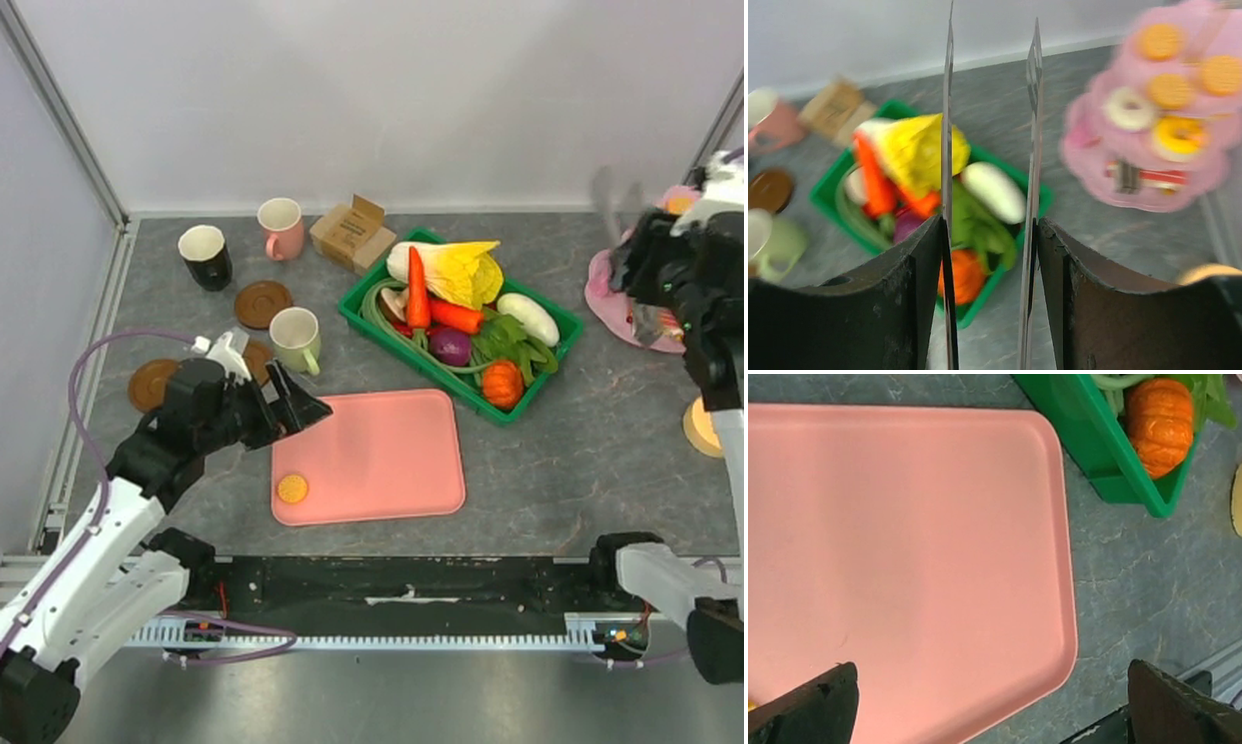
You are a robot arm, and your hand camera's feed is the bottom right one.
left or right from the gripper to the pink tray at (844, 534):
Left.
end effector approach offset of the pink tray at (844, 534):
12.8 centimetres.
